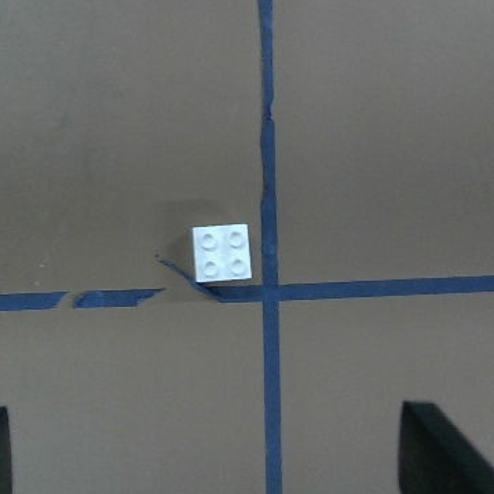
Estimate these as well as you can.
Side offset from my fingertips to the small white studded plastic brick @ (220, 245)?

Right: 2.5 cm

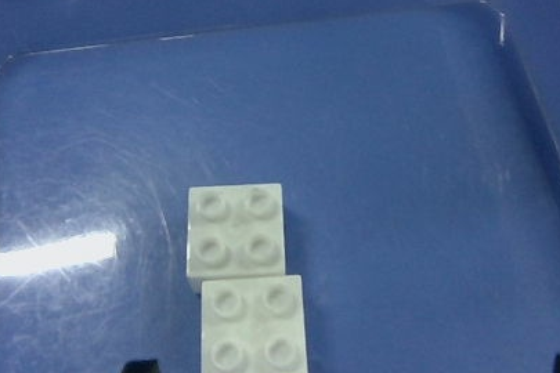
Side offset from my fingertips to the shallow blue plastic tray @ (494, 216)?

Right: 5.9 cm

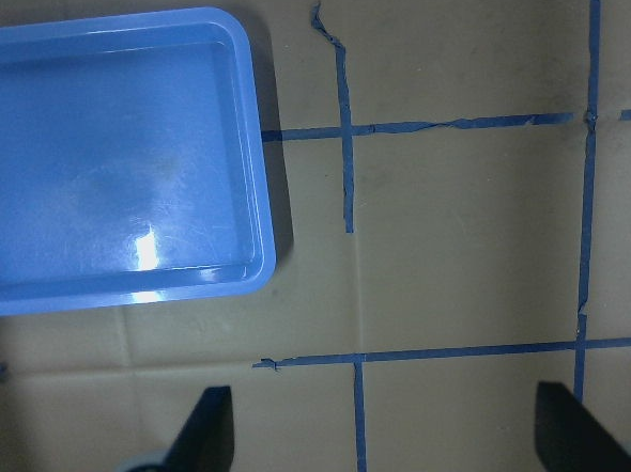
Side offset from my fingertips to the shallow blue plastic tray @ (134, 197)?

Left: 22.2 cm

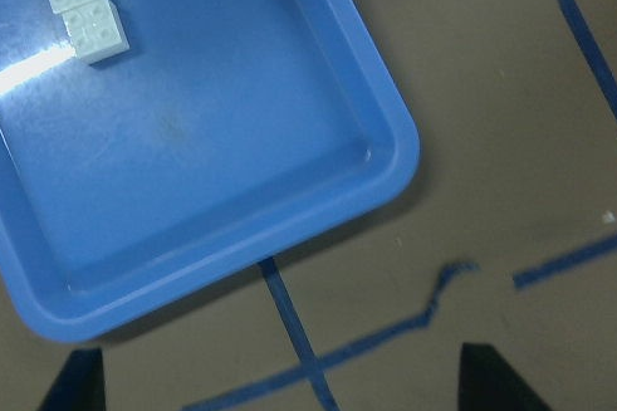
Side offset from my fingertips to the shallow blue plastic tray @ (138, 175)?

Left: 7.6 cm

